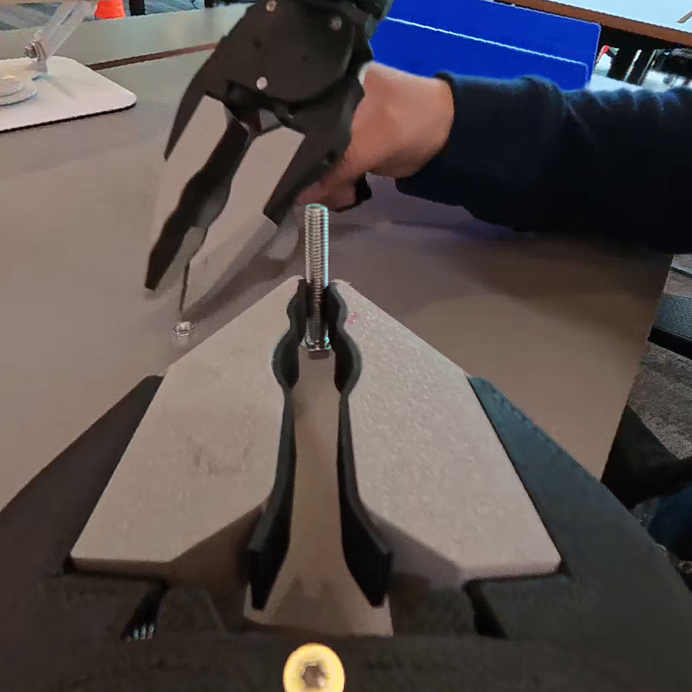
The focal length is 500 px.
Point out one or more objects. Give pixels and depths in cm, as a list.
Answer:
- silver bolt (316, 249): 12.8 cm
- small silver nut (182, 327): 26.1 cm
- blue box (483, 48): 40.5 cm

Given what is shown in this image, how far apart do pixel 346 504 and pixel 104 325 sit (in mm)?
223

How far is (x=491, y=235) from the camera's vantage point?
1.268ft

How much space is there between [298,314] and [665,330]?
43.5cm

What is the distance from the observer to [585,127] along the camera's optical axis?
0.328m

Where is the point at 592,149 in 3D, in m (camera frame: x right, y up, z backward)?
(0.159, 0.129, -0.331)

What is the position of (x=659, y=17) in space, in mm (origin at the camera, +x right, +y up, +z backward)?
(986, 1044, -1610)

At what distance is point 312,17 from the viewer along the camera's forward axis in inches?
8.99

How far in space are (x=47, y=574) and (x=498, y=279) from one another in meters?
0.323

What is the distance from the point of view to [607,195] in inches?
13.64

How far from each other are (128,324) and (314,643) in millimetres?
238

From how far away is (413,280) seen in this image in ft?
1.073

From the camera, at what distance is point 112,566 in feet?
0.208

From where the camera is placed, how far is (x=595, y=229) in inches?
15.12

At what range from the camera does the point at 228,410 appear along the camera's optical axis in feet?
0.286
